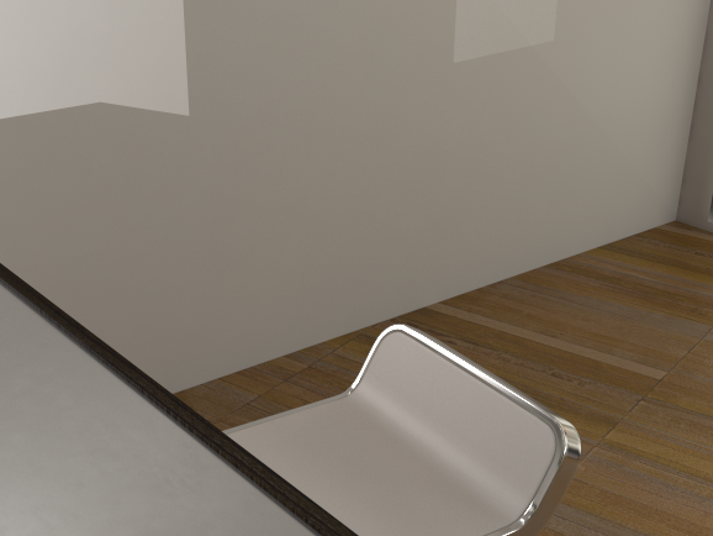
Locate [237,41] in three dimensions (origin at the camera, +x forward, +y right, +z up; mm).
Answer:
(2902, -316, 599)

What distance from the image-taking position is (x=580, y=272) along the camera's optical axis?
4.05m

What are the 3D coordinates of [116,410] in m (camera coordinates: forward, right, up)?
(0.85, -0.19, -0.11)

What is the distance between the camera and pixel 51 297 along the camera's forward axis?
2773mm

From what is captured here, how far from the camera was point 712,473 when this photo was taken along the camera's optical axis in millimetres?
2849

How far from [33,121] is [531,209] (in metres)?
1.94

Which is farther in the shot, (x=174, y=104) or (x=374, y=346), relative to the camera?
(x=174, y=104)

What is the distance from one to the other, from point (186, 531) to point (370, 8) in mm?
2620

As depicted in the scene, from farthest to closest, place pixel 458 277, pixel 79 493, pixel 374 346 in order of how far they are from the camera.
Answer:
pixel 458 277 → pixel 374 346 → pixel 79 493

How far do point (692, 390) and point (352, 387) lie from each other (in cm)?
187

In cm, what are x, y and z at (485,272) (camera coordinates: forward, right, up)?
(389, 45, -2)

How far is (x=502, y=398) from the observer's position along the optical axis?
1.47 meters

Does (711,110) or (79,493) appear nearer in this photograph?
(79,493)

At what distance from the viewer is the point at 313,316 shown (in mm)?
3408

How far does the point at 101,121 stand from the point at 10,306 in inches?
69.3

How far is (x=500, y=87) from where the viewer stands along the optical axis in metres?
3.63

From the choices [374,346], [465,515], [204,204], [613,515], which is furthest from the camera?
[204,204]

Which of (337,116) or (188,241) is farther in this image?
(337,116)

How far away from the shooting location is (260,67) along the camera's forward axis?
298 cm

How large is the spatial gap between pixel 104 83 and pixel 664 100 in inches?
93.8

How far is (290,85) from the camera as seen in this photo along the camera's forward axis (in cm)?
306

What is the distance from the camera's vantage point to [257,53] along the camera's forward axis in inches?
116

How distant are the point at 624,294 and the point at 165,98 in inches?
73.0
